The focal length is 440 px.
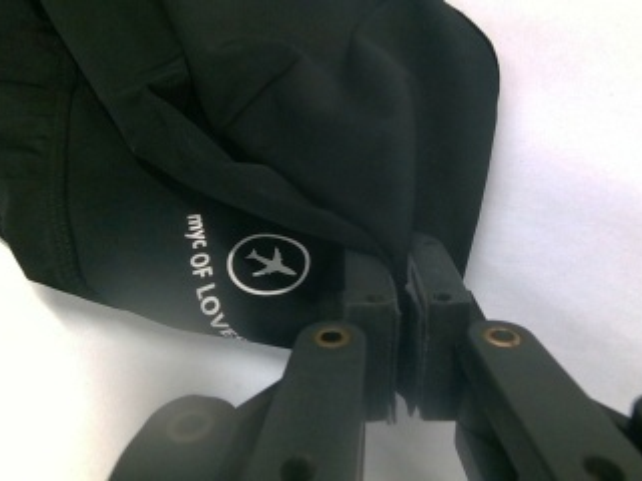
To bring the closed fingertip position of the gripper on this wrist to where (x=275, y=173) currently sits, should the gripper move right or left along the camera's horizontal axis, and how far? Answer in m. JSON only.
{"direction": "left", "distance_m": 0.029}

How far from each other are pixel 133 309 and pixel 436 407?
7.7cm

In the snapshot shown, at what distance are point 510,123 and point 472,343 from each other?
120 millimetres

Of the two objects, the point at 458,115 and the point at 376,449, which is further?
the point at 458,115

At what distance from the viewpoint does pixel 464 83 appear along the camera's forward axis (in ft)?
0.50

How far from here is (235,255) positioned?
111mm

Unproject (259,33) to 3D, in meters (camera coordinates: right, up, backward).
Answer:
(-0.022, 0.077, -0.163)

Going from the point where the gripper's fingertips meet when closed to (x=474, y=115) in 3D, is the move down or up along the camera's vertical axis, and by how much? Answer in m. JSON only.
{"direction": "up", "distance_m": 0.049}

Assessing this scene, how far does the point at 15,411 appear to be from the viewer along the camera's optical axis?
0.429ft

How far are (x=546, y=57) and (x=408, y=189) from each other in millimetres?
114

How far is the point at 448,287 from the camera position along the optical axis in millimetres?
79

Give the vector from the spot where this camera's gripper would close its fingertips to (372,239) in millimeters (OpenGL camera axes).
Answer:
(-4, 7, 8)

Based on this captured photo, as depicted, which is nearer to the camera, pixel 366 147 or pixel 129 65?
pixel 366 147

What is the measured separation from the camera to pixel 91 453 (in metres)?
0.12

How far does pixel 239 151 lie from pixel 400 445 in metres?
0.10

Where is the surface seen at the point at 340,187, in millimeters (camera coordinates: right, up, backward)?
(5, 14, -115)

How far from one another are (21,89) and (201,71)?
79 millimetres

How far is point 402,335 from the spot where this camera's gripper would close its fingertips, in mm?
27

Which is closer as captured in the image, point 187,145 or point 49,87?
point 187,145

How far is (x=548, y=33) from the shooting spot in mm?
182

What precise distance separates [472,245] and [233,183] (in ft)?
0.23

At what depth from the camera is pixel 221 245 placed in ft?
0.37

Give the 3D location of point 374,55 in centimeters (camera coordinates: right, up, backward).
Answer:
(1.9, 6.4, -15.0)

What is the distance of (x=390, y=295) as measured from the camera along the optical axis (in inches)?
3.15

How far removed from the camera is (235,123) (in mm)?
141
